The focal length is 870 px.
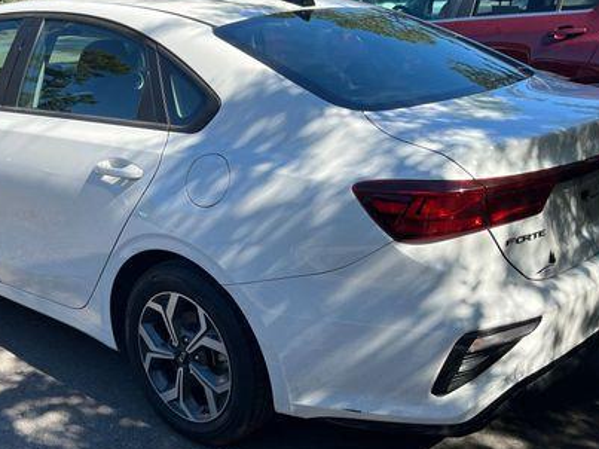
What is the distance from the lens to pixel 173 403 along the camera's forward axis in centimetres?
344

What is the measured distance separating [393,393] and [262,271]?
0.58m

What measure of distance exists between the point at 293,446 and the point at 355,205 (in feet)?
3.86

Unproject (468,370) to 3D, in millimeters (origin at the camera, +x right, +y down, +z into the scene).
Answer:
(529, 459, 2763)

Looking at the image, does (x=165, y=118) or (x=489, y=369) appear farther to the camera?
(x=165, y=118)

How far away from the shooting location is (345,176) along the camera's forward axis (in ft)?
9.18

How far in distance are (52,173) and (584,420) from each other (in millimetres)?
2428

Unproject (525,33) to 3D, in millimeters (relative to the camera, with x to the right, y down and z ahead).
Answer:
(1604, -1362, 6296)

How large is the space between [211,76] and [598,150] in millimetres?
1427

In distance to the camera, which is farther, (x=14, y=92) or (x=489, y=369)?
(x=14, y=92)

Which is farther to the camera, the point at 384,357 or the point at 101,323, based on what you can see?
the point at 101,323

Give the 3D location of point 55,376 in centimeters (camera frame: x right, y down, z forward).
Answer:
(-112, 70, 393)

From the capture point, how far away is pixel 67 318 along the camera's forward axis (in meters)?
3.77

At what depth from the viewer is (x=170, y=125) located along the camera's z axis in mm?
3305

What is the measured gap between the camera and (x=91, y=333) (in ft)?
12.1

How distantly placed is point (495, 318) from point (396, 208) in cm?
45

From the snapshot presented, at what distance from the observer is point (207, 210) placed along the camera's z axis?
3.04 meters

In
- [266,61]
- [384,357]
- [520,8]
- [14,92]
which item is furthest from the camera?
[520,8]

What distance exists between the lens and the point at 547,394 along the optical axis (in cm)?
383

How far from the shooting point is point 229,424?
127 inches

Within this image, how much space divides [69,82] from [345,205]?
5.45ft

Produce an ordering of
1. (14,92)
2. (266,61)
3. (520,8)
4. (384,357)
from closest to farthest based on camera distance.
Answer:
(384,357) → (266,61) → (14,92) → (520,8)

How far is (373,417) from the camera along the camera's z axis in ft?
9.43
